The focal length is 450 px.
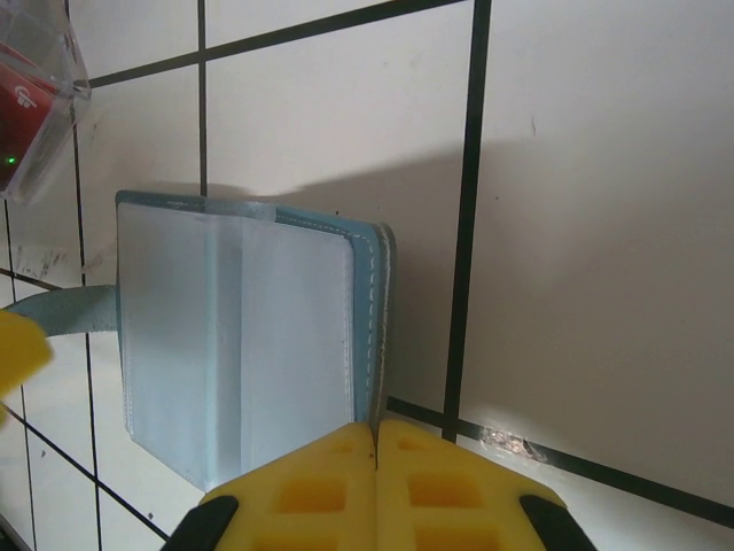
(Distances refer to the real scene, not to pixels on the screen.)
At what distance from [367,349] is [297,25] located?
0.304 ft

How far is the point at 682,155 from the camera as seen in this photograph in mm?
79

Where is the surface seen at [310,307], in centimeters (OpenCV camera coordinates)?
(-1.4, 0.7, 11.1)

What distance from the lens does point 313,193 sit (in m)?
0.13

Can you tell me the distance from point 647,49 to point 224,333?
122mm

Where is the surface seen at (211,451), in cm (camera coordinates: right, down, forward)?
(-5.0, 5.5, 14.5)

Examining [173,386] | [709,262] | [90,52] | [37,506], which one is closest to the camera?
[709,262]

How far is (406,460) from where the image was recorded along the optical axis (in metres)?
0.07

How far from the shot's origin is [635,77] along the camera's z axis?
0.08 metres

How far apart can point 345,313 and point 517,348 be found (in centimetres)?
3.9

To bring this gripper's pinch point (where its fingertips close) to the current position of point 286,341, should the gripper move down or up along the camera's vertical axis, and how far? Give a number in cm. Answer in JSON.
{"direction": "up", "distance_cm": 1.8}

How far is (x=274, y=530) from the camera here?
58 mm

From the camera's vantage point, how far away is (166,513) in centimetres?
20.1

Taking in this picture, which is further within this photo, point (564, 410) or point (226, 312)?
point (226, 312)

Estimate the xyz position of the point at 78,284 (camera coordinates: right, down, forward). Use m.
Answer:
(-0.146, 0.002, 0.227)

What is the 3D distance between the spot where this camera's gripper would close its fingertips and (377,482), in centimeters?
2.7

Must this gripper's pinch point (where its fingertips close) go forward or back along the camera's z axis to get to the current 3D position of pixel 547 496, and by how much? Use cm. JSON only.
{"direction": "back", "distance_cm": 3.0}

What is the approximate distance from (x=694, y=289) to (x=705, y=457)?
0.03 metres

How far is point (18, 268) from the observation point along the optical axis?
0.898 ft

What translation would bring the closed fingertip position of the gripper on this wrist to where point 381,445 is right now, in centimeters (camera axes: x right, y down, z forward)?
(0.0, -0.6, -1.5)

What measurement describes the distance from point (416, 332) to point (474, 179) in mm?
40

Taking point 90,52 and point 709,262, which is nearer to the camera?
point 709,262

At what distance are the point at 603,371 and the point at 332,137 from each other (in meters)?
0.09

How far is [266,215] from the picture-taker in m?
0.12

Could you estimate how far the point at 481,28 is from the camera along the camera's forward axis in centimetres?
9.7

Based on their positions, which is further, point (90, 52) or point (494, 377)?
point (90, 52)

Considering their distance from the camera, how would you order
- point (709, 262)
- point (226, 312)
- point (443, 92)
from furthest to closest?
1. point (226, 312)
2. point (443, 92)
3. point (709, 262)
